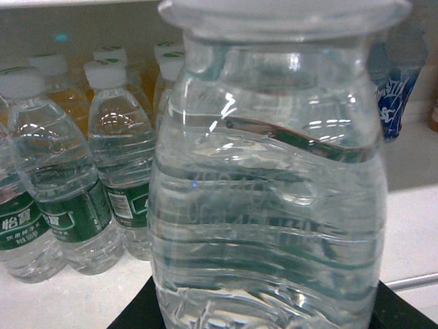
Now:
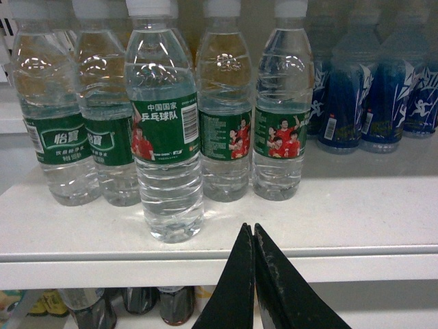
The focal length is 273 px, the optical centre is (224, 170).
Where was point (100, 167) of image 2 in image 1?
[62, 243]
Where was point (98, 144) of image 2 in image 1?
[56, 224]
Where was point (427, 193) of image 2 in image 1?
[399, 213]
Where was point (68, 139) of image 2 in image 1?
[19, 221]
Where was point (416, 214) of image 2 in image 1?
[391, 241]
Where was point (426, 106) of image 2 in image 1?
[389, 113]
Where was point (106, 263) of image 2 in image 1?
out of view
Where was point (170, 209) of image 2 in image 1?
hidden
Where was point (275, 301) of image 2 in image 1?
on the gripper
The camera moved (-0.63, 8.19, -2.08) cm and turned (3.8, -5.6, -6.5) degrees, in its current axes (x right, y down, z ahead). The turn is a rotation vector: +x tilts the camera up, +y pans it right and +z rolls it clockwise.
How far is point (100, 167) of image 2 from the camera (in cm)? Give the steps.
In image 1: (62, 243)
Lens distortion: small
Without the rotation = (62, 243) rotated by (-3.8, 5.6, 6.5) degrees = (86, 242)
Shift in y = 242 - 167 = 75 px
Pixels from centre = 242 - 170 = 72 px
Depth = (focal length × move down - pixels from centre × move ahead) / shift = (273 × 8.19 - 72 × (-2.08)) / 75 = (2235.87 - (-149.76)) / 75 = 2385.63 / 75 = 31.8 cm
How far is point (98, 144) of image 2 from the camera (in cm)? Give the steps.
In image 1: (56, 224)
Lens distortion: small
Without the rotation = (56, 224) rotated by (-3.8, 5.6, 6.5) degrees = (83, 222)
Shift in y = 222 - 144 = 78 px
Pixels from centre = 222 - 170 = 52 px
Depth = (focal length × move down - pixels from centre × move ahead) / shift = (273 × 8.19 - 52 × (-2.08)) / 78 = (2235.87 - (-108.16)) / 78 = 2344.03 / 78 = 30.1 cm
